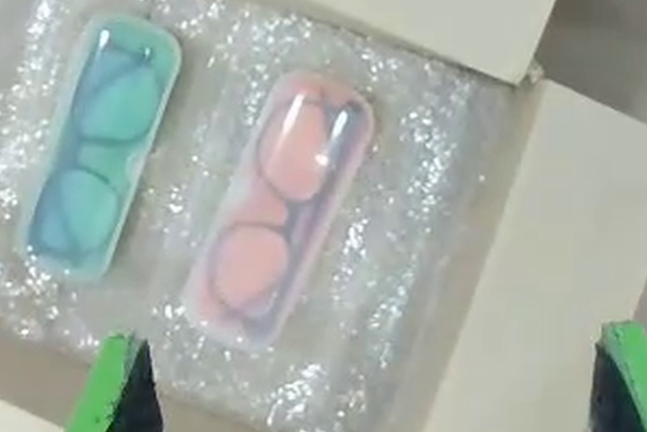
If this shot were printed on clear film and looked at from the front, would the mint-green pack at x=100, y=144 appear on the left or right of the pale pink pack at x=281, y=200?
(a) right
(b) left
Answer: b
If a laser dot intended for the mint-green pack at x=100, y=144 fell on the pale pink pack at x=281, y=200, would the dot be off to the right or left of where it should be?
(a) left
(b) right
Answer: b
